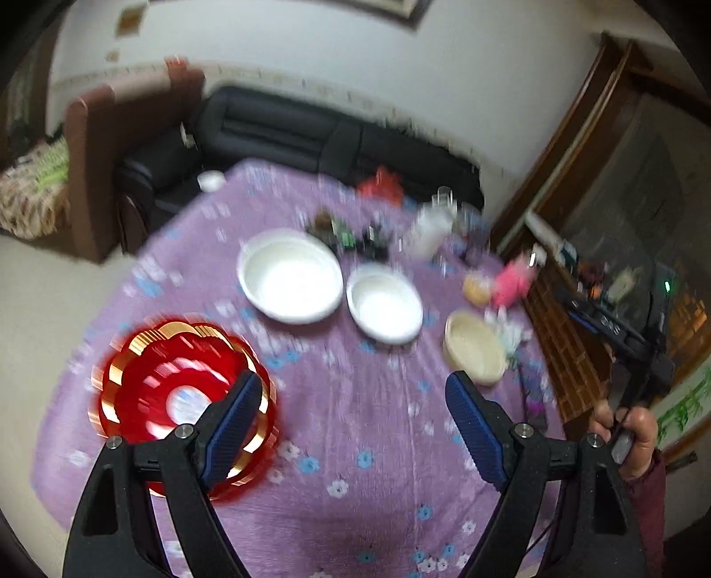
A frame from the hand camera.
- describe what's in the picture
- A gripper's two fingers reach over a table with a purple floral cloth, holding a shiny red and gold dish, two white bowls, a cream bowl and some small items, with a black sofa behind and a person's hand holding a device on the right.
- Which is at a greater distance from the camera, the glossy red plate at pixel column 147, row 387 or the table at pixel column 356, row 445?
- The table.
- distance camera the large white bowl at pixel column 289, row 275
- 426 millimeters.
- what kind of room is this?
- It looks like a living room with a sofa along the wall.
